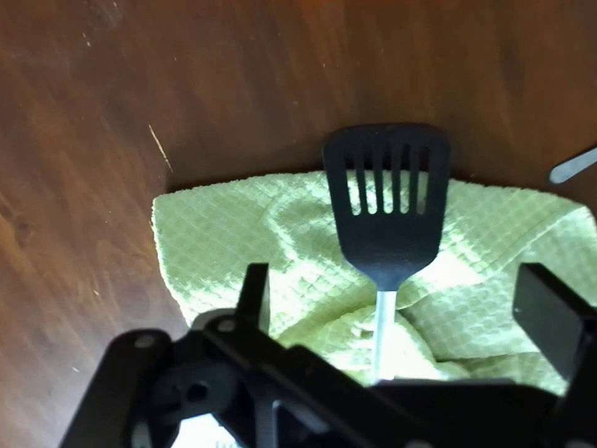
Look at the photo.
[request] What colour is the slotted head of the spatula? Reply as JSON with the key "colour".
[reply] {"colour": "black"}
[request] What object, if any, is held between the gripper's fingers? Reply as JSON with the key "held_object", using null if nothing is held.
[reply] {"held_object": null}
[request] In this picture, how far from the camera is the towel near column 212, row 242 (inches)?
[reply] ~12.7 inches
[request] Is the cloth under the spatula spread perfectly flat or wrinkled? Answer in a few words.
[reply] Wrinkled
